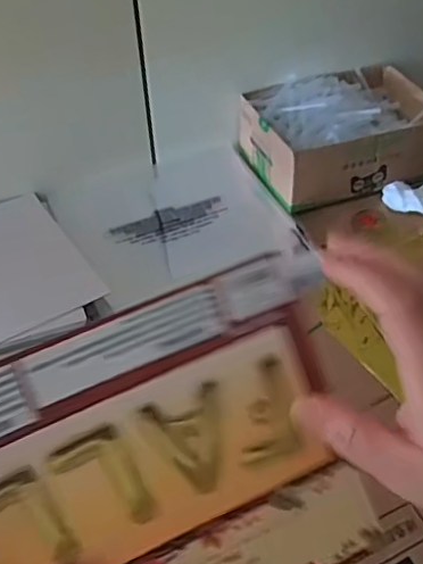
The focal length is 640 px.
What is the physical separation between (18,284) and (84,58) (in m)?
0.294

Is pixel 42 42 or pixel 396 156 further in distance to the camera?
pixel 42 42

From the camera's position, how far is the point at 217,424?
0.307 m

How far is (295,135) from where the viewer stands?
63.4 centimetres

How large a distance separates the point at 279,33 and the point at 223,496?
1.687 feet

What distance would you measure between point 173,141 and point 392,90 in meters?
0.245

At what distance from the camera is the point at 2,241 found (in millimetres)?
594

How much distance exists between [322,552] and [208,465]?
77 mm

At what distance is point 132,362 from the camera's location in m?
0.298

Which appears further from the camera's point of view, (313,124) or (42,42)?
(42,42)

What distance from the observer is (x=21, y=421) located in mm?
284

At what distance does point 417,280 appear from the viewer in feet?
0.835

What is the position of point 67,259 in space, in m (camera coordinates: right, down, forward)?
(-0.125, -0.019, 0.575)

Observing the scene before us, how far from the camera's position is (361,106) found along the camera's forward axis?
2.170 ft

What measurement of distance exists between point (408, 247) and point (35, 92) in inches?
17.14

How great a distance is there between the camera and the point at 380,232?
61.1 cm

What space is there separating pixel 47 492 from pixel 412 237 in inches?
17.34

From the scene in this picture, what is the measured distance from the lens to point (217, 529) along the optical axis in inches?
12.08

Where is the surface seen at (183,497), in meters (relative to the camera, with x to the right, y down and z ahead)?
(-0.013, 0.102, 0.302)

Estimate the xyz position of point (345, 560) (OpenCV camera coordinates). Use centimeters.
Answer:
(6.9, 14.2, 32.1)
